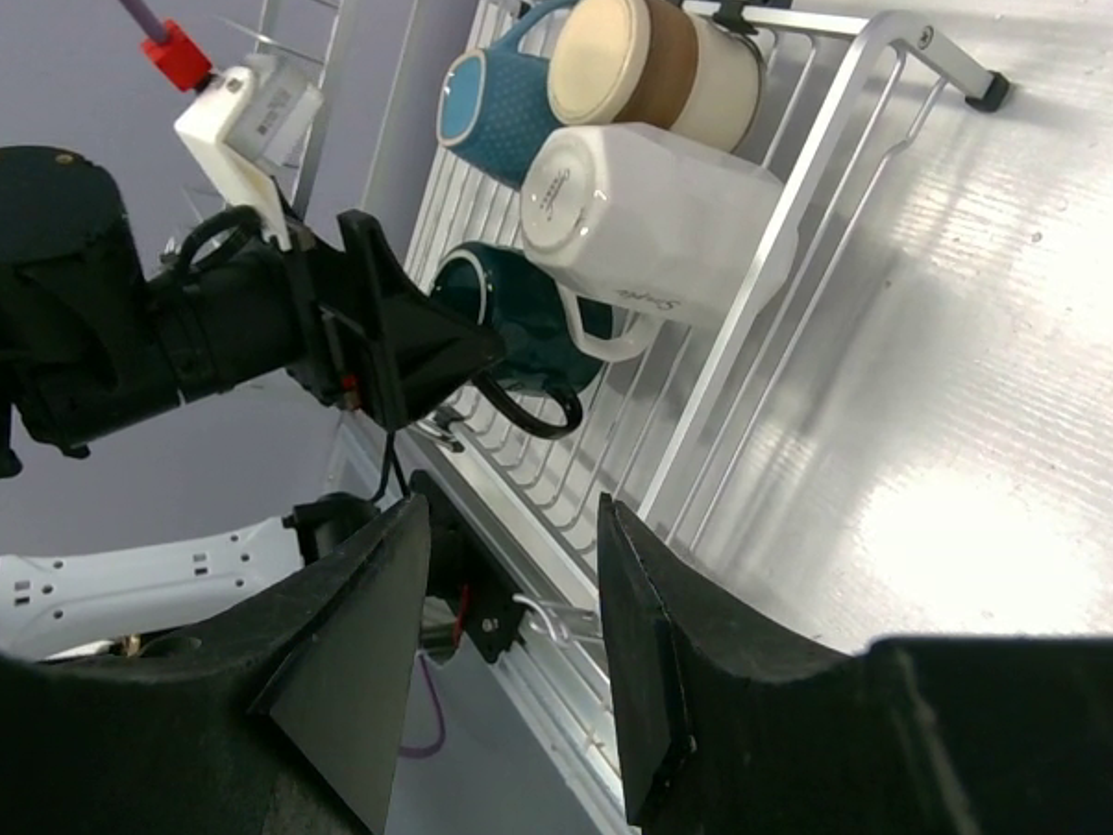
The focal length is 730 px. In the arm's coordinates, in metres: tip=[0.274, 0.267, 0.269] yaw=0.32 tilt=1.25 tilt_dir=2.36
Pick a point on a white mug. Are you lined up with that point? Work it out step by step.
White mug: at (642, 218)
Where the gripper would land if it went straight down: (1017, 517)
Error right in the image ≈ -0.072 m
Error up in the image ≈ 0.118 m
Image right, in the arm's axes = (cos(yaw), sin(yaw)) = (cos(0.32), sin(0.32)) = (0.949, 0.315)
Image up, in the arm's axes = (-sin(yaw), cos(yaw)) = (-0.315, 0.949)
Move = error right * image right + error up * image up = -0.072 * (0.949, 0.315) + 0.118 * (-0.315, 0.949) = (-0.105, 0.089) m
New position = tip + move = (0.274, 0.267) + (-0.105, 0.089) = (0.169, 0.356) m
Length of the move = sqrt((-0.105)^2 + 0.089^2) = 0.138 m
Lined up (within 0.02 m)? 0.138 >= 0.02, so no
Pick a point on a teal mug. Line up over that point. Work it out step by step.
Teal mug: at (487, 283)
Where the gripper would land if it went straight down: (1017, 517)
Error right in the image ≈ -0.206 m
Error up in the image ≈ 0.129 m
Image right, in the arm's axes = (cos(yaw), sin(yaw)) = (cos(0.32), sin(0.32)) = (0.949, 0.315)
Image up, in the arm's axes = (-sin(yaw), cos(yaw)) = (-0.315, 0.949)
Move = error right * image right + error up * image up = -0.206 * (0.949, 0.315) + 0.129 * (-0.315, 0.949) = (-0.236, 0.058) m
New position = tip + move = (0.274, 0.267) + (-0.236, 0.058) = (0.038, 0.325) m
Length of the move = sqrt((-0.236)^2 + 0.058^2) = 0.243 m
Lined up already (within 0.02 m)? 0.243 >= 0.02, so no
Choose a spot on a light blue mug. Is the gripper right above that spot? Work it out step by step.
Light blue mug: at (494, 121)
Where the gripper would land if it went straight down: (1017, 517)
Error right in the image ≈ -0.172 m
Error up in the image ≈ 0.205 m
Image right, in the arm's axes = (cos(yaw), sin(yaw)) = (cos(0.32), sin(0.32)) = (0.949, 0.315)
Image up, in the arm's axes = (-sin(yaw), cos(yaw)) = (-0.315, 0.949)
Move = error right * image right + error up * image up = -0.172 * (0.949, 0.315) + 0.205 * (-0.315, 0.949) = (-0.228, 0.140) m
New position = tip + move = (0.274, 0.267) + (-0.228, 0.140) = (0.046, 0.407) m
Length of the move = sqrt((-0.228)^2 + 0.140^2) = 0.268 m
Lined up (within 0.02 m)? 0.268 >= 0.02, so no
